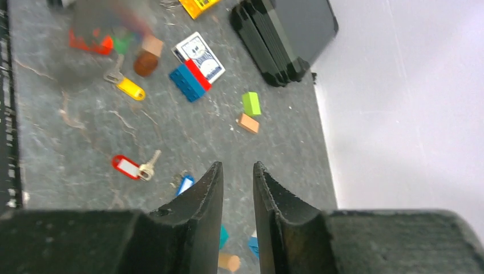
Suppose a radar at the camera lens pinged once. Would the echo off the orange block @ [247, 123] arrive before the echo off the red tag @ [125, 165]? no
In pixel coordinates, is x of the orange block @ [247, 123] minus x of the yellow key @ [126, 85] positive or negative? positive
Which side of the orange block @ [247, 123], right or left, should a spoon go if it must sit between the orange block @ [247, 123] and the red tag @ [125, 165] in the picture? left
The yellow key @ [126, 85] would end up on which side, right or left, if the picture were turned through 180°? right
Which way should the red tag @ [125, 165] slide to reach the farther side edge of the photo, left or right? right
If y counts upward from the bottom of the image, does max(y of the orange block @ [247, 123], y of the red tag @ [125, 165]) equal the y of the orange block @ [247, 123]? yes
